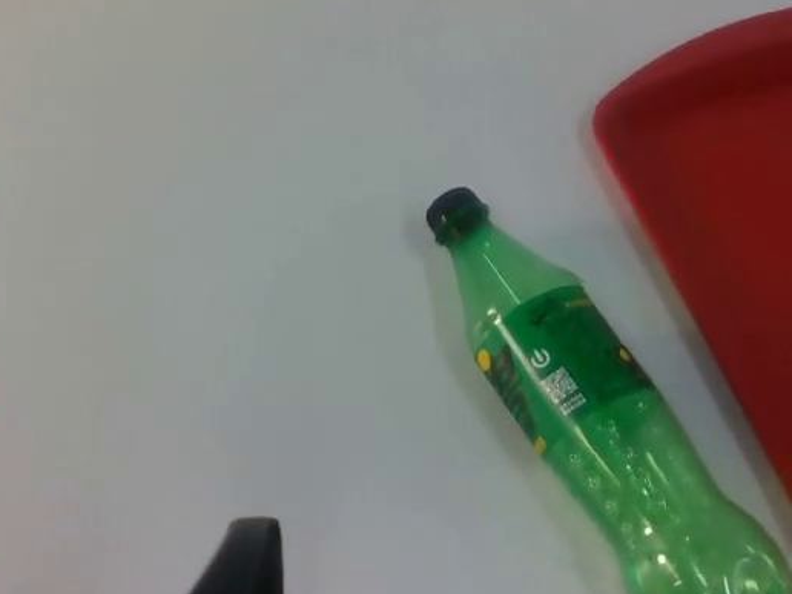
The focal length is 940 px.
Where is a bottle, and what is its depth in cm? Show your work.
Location: (702, 567)
Edge pixels: (540, 453), (646, 374)
Apparent size = sqrt((646 - 540)^2 + (453 - 374)^2) = 132 px
Actual size ≈ 5.7 cm
Distance = focal length * actual size / apparent size = 940 * 5.7 / 132 = 40.6 cm
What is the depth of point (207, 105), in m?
0.58
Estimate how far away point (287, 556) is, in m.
0.43
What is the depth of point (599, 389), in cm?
40.5
